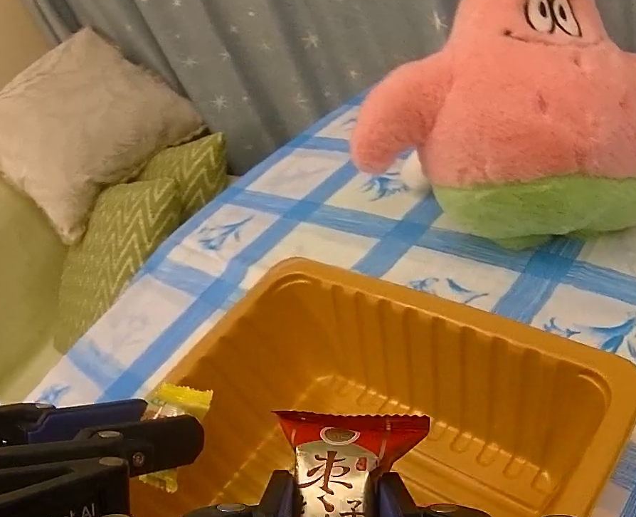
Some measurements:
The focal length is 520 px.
What is the distance between the camera and the orange tray @ (615,428), in inches? Answer in JSON. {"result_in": 6.4}
quick check: the spot at (362,257) or the red snack packet @ (337,492) closer to cam? Answer in JSON. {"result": "red snack packet @ (337,492)"}
I'd like to know the distance between the red snack packet @ (337,492) and the orange tray @ (615,428). (in inches) Answer in JSON. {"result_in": 4.3}
How far is the spot at (41,120) from me, looking through this camera, in inches? Answer in JSON. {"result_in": 39.8}
